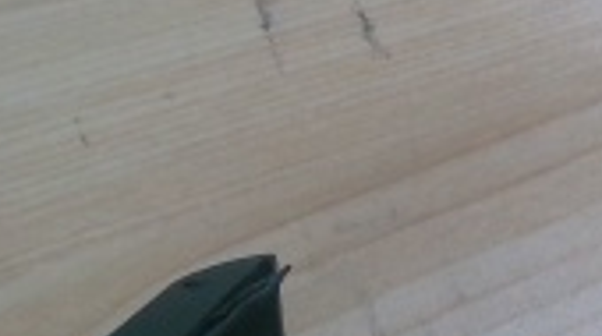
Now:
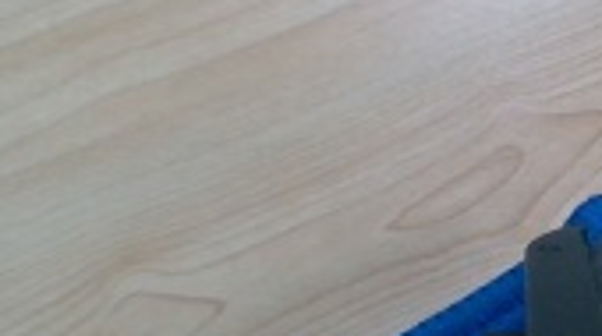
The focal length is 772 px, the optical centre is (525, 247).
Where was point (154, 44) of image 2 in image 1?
out of view
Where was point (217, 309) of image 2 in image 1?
out of view
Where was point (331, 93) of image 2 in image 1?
out of view
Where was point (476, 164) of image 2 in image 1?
out of view
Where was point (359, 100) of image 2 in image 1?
out of view
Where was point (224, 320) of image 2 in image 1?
out of view
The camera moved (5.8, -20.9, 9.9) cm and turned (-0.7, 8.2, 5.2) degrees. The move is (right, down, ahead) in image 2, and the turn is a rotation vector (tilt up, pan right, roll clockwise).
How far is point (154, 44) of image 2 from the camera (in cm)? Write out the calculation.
Match in image 1: out of view, so can't triangulate
Depth by eye: about 18.8 cm
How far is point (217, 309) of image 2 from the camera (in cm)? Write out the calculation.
Match in image 1: out of view, so can't triangulate
Depth by eye: about 15.6 cm
